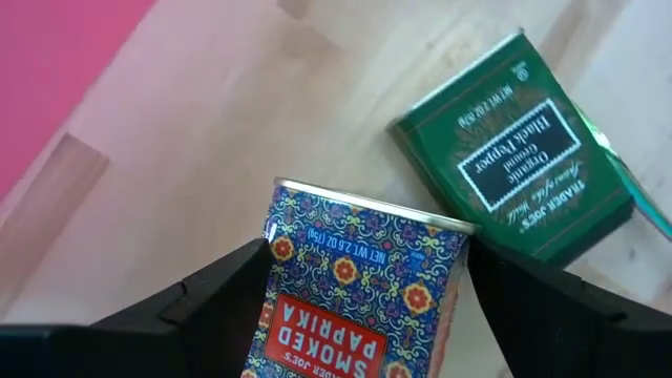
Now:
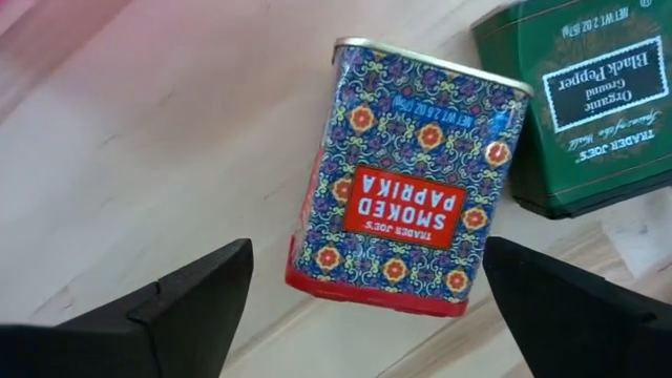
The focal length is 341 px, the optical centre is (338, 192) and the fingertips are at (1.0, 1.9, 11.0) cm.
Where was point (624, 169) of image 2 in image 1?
[571, 223]
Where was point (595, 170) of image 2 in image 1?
[544, 233]
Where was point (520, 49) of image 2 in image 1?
[427, 149]
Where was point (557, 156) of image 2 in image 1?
[500, 233]
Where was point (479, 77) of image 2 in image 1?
[383, 211]
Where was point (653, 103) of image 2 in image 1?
[571, 156]
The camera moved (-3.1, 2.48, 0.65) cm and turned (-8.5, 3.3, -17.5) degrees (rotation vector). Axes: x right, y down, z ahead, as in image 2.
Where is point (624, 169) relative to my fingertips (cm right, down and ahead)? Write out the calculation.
Match in image 1: (571, 223)
Lens distortion: small
With the camera's turn undone = (571, 223) rotated by (8.5, -3.3, 17.5) degrees = (529, 235)
Shift in x = 529 − 624 = -95 px
Pixels from centre = 529 − 338 = 191 px
Depth = (focal length × move right − pixels from centre × move ahead) / shift = (341 × (-3.1) − 191 × 0.65) / (-95) = (-1057.1 − 124.15) / (-95) = -1181.25 / (-95) = 12.4 cm
Right of the camera = (x − centre x) × depth / focal length = (624 − 338) × 12.4 / 341 = 10.4 cm
Down from the camera = (y − centre y) × depth / focal length = (169 − 192) × 12.4 / 341 = -0.8 cm
Offset = (right, down, depth) − fingertips = (10.4, -0.8, 12.4) − (1.0, 1.9, 11.0) = (9.4, -2.7, 1.4) cm
Would closing now pinch that exact spot? no
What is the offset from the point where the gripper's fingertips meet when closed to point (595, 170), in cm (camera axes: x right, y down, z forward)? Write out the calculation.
Match in image 1: (544, 233)
Lens distortion: small
With the camera's turn undone = (544, 233) rotated by (8.5, -3.3, 17.5) degrees = (502, 237)
Shift in x = 502 − 595 = -93 px
Pixels from centre = 502 − 338 = 164 px
Depth = (focal length × move right − pixels from centre × move ahead) / shift = (341 × (-3.1) − 164 × 0.65) / (-93) = (-1057.1 − 106.6) / (-93) = -1163.7 / (-93) = 12.5 cm
Right of the camera = (x − centre x) × depth / focal length = (595 − 338) × 12.5 / 341 = 9.4 cm
Down from the camera = (y − centre y) × depth / focal length = (170 − 192) × 12.5 / 341 = -0.8 cm
Offset = (right, down, depth) − fingertips = (9.4, -0.8, 12.5) − (1.0, 1.9, 11.0) = (8.4, -2.7, 1.5) cm
Would closing now pinch that exact spot? no
